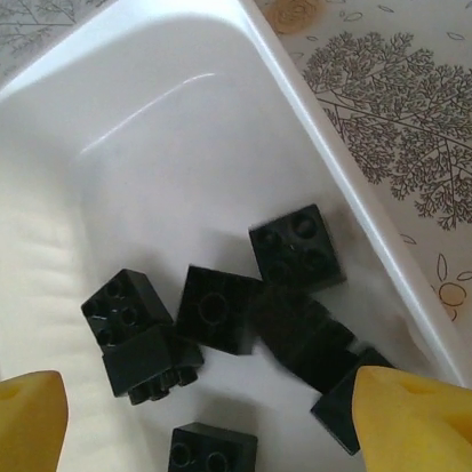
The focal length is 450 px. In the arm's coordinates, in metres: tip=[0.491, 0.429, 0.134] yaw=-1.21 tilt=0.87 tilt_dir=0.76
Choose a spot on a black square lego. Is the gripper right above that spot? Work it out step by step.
Black square lego: at (213, 458)
Spot straight below the gripper: (305, 384)
Gap right in the image ≈ -0.039 m
Gap up in the image ≈ -0.027 m
Image right, in the arm's axes = (cos(yaw), sin(yaw)) = (cos(-1.21), sin(-1.21)) = (0.353, -0.936)
Image up, in the arm's axes = (-sin(yaw), cos(yaw)) = (0.936, 0.353)
Move = gap right × image right + gap up × image up = -0.039 × (0.353, -0.936) + (-0.027) × (0.936, 0.353) = (-0.039, 0.027) m
Goal = tip + move = (0.491, 0.429) + (-0.039, 0.027) = (0.452, 0.456) m
Distance to move = √((-0.039)² + 0.027²) = 0.047 m
Lined up (within 0.02 m)? 0.047 ≥ 0.02, so no
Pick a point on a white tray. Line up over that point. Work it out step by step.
White tray: at (167, 130)
Spot straight below the gripper: (305, 384)
Gap right in the image ≈ -0.068 m
Gap up in the image ≈ 0.135 m
Image right, in the arm's axes = (cos(yaw), sin(yaw)) = (cos(-1.21), sin(-1.21)) = (0.353, -0.936)
Image up, in the arm's axes = (-sin(yaw), cos(yaw)) = (0.936, 0.353)
Move = gap right × image right + gap up × image up = -0.068 × (0.353, -0.936) + 0.135 × (0.936, 0.353) = (0.102, 0.111) m
Goal = tip + move = (0.491, 0.429) + (0.102, 0.111) = (0.593, 0.540) m
Distance to move = √(0.102² + 0.111²) = 0.151 m
Already lined up (within 0.02 m)? 0.151 ≥ 0.02, so no
